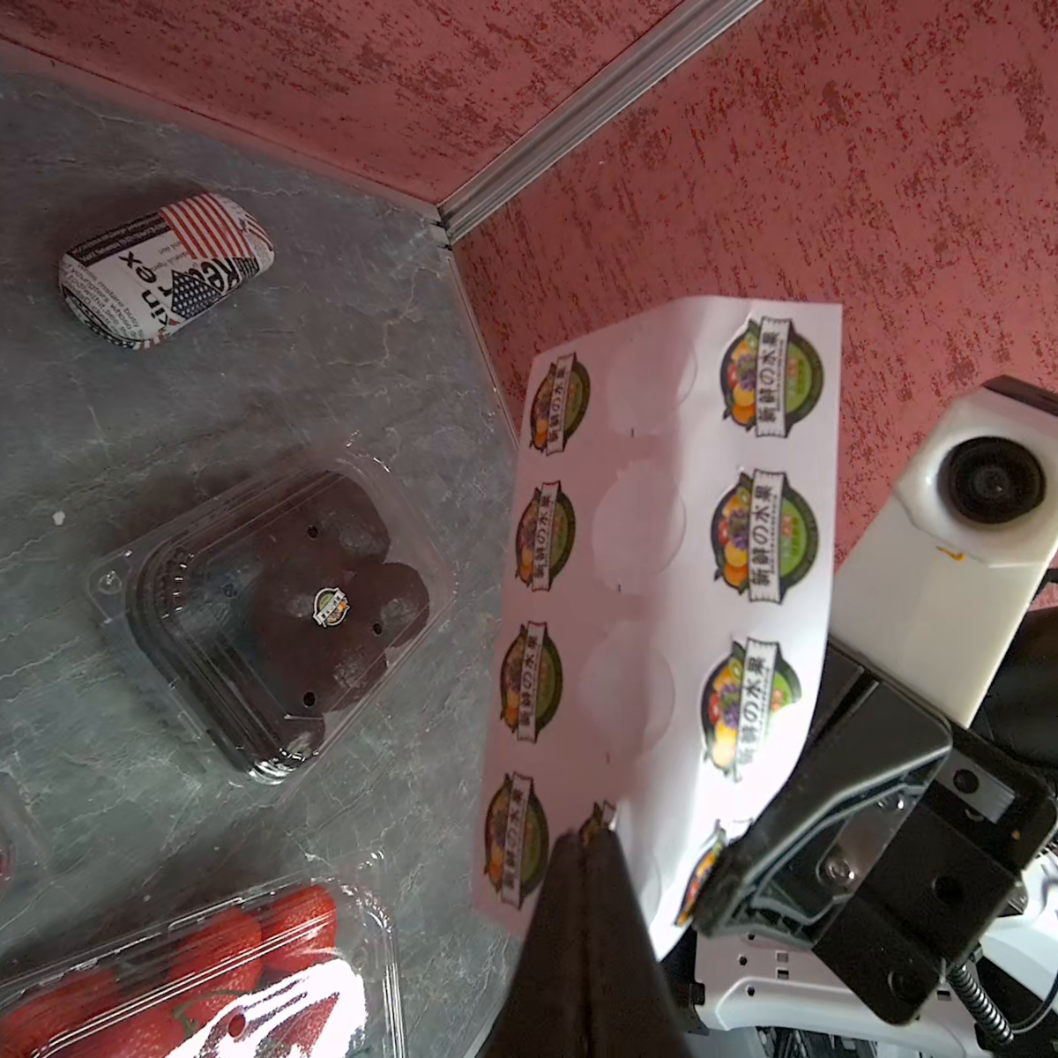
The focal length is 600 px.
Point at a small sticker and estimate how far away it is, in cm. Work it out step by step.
Location: (754, 681)
Endpoints: (706, 751), (779, 652)
Apparent size = √((779 − 706)² + (751 − 652)²) = 123 px
True size ≈ 1.8 cm
Depth = focal length × true size / apparent size = 600 × 1.8 / 123 = 8.8 cm
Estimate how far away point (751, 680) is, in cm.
9.2
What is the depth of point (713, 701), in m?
0.091
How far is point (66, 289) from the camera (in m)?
0.354
